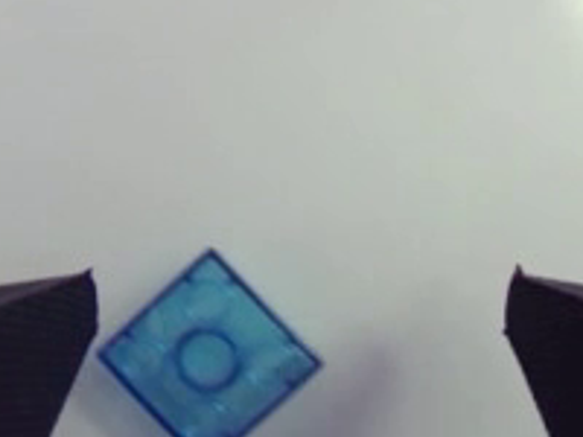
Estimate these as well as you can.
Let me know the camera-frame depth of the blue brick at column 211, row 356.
Maybe 12.1 centimetres.
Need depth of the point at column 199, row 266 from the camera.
Its depth is about 12.4 centimetres.
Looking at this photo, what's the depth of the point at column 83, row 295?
11.3 centimetres or so.
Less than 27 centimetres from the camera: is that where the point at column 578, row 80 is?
yes
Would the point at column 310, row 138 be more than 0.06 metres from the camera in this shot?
yes
